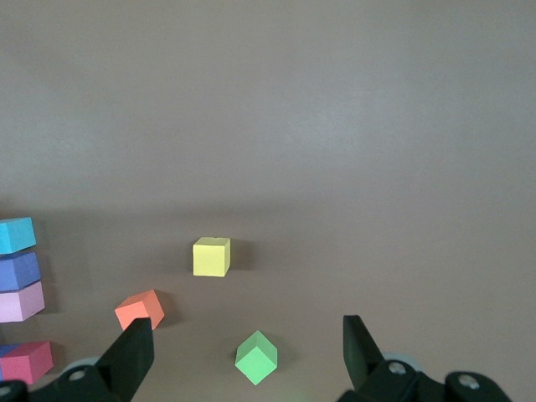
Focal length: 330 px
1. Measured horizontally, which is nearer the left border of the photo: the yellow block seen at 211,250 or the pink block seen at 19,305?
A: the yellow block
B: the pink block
B
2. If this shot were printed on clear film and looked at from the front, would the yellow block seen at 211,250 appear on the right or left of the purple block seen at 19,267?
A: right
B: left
A
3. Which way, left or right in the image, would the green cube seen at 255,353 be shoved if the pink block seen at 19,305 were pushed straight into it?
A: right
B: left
A
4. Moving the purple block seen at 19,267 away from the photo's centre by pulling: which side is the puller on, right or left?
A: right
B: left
B
